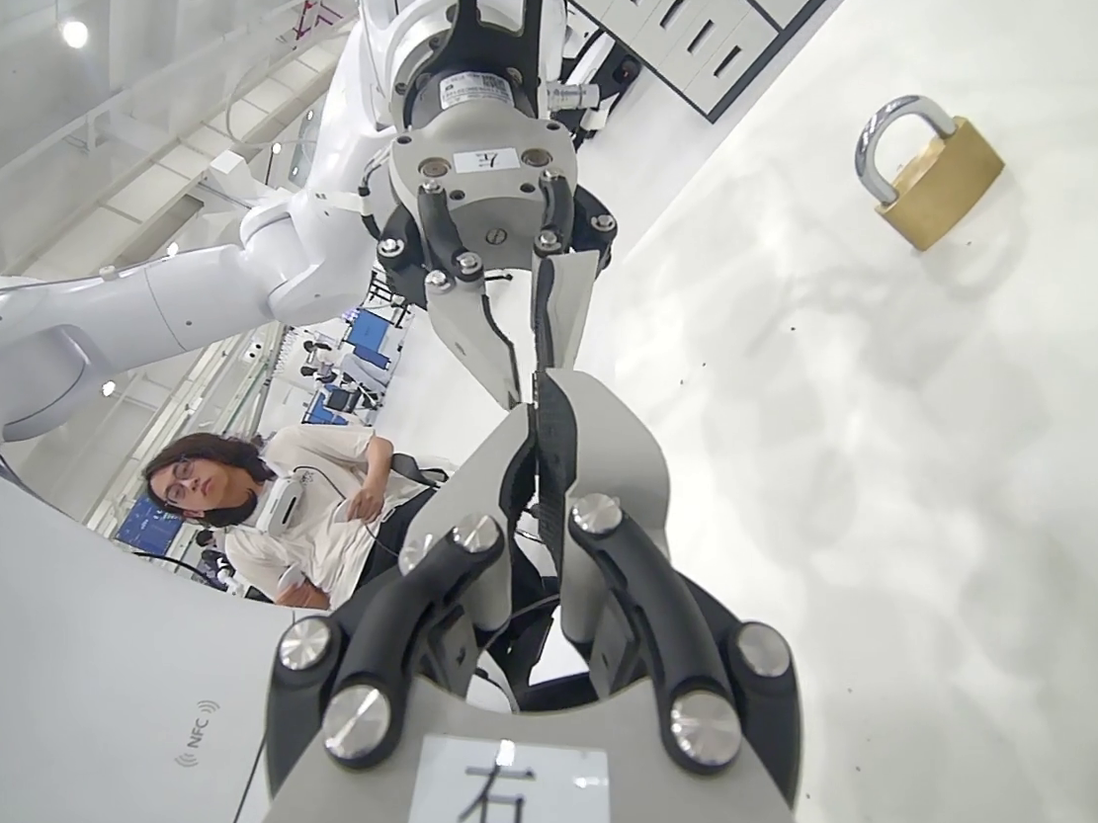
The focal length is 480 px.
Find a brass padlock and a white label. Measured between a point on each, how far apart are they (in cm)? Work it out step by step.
Brass padlock: pixel (938, 188), depth ≈ 18.0 cm
White label: pixel (485, 800), depth ≈ 4.9 cm
Gap across the image ≈ 21.4 cm
Depth gap = 18.0 − 4.9 = 13.1 cm
Distance = √(gap across the image² + depth gap²) = √(21.4² + 13.1²) = 25.1 cm
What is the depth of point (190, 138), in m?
4.571
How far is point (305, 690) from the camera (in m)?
0.064
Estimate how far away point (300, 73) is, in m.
5.146
